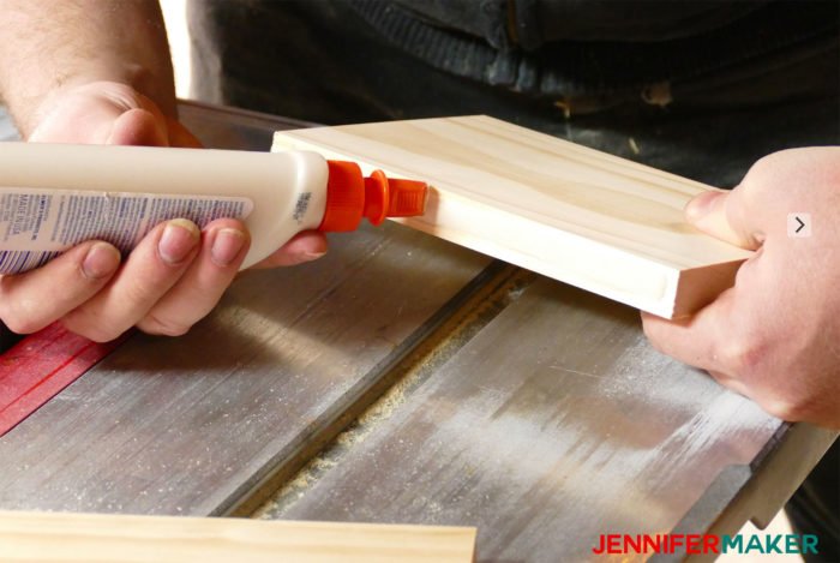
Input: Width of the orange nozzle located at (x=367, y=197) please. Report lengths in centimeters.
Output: 2.7 centimeters wide.
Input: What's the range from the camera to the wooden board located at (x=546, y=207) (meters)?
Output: The camera is 0.706 meters from the wooden board located at (x=546, y=207).
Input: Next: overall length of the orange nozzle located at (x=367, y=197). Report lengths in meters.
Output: 0.044 meters end to end.
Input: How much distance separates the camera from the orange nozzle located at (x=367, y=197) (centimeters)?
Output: It's 71.0 centimeters away.
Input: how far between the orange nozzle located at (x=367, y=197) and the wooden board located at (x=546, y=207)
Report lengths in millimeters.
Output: That's roughly 80 millimeters.
